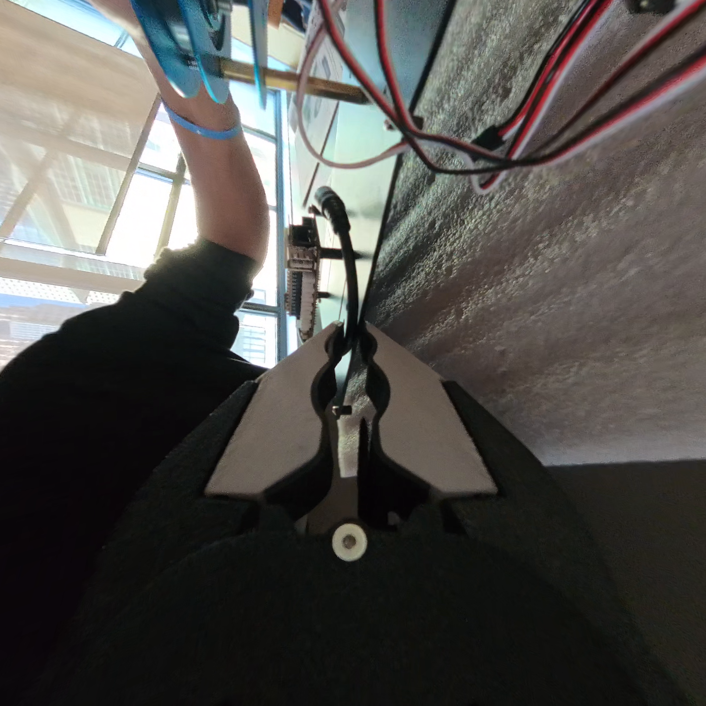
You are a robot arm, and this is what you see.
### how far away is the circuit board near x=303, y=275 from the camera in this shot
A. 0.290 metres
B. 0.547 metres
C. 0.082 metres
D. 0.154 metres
D

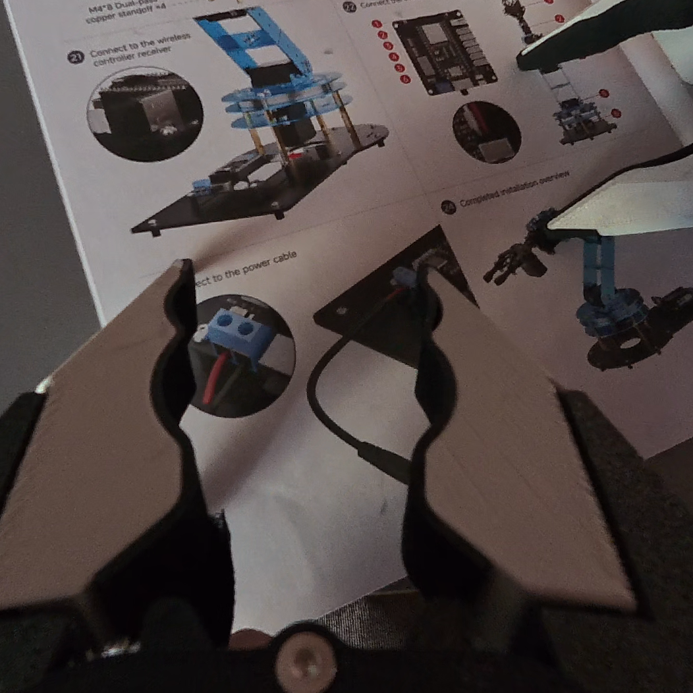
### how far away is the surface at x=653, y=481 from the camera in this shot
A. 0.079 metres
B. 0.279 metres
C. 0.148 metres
A

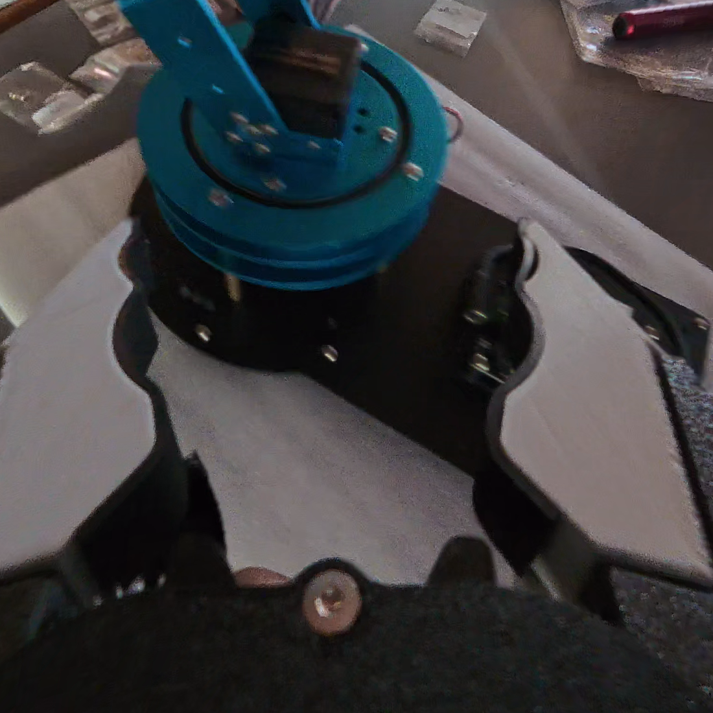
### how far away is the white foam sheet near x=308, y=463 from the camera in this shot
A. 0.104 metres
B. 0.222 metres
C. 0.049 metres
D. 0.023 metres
B

